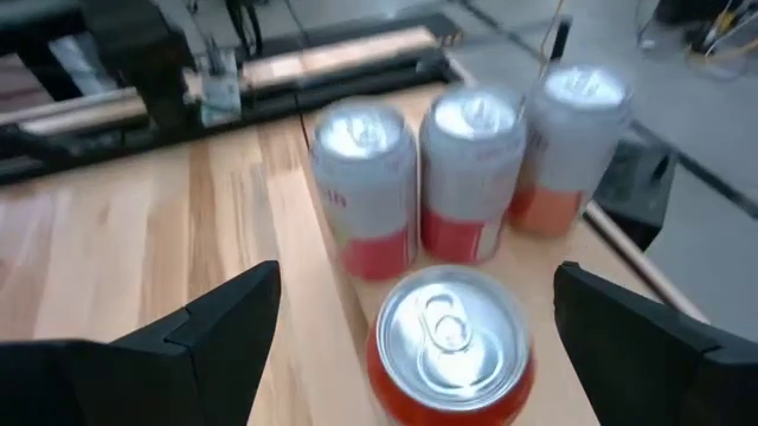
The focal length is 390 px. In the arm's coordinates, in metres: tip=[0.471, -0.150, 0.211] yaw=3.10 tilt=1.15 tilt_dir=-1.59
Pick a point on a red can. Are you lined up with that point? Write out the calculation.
Red can: pixel (450, 343)
Where the gripper would land if lowered vertically: (419, 379)
Offset right in the picture ≈ 0.014 m
Offset up in the picture ≈ 0.014 m
Picture right, in the arm's axes = (cos(yaw), sin(yaw)) = (cos(3.10), sin(3.10)) = (-0.999, 0.042)
Picture up, in the arm's axes = (-sin(yaw), cos(yaw)) = (-0.042, -0.999)
Move = offset right × picture right + offset up × picture up = 0.014 × (-0.999, 0.042) + 0.014 × (-0.042, -0.999) = (-0.015, -0.013) m
Goal = tip + move = (0.471, -0.150) + (-0.015, -0.013) = (0.456, -0.163) m
Length of the move = √((-0.015)² + (-0.013)²) = 0.01985 m
Lined up (within 0.02 m)? 0.01985 < 0.02, so yes
